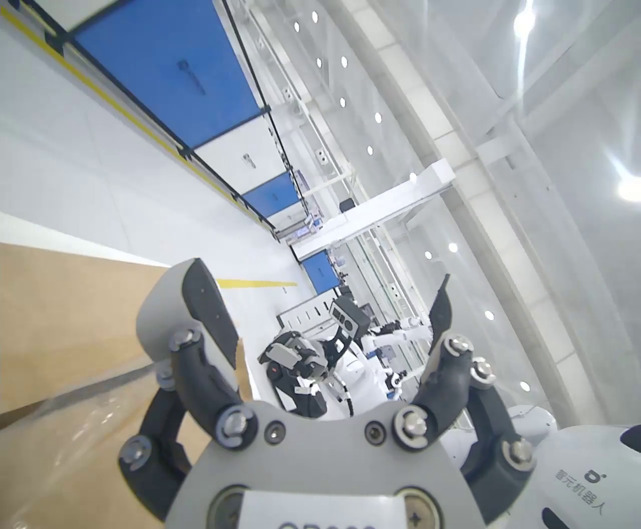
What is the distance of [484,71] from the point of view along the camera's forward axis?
5389mm

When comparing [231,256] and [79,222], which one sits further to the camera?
[231,256]

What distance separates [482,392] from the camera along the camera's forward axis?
7.6 cm

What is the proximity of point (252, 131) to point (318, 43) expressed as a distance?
23.024 feet

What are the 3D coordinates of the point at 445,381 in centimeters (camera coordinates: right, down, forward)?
(3.4, 3.4, 6.8)

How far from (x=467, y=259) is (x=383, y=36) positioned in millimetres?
6974

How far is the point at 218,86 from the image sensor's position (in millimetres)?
2133

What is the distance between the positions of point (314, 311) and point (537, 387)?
7.732 meters

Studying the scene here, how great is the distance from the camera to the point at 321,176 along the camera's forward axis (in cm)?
774.2

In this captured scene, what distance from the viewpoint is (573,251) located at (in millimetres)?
5199

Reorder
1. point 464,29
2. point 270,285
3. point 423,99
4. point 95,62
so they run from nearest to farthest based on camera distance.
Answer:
point 95,62 < point 270,285 < point 464,29 < point 423,99

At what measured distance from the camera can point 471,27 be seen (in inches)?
191.89

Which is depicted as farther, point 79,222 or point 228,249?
point 228,249

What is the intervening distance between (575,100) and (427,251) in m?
5.359

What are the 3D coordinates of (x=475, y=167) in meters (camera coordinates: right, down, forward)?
(4.139, -2.699, 6.504)

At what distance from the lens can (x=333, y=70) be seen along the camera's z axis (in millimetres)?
7354

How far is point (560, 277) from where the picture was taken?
19.004 ft

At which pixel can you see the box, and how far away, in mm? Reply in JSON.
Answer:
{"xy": [64, 310], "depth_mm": 161}
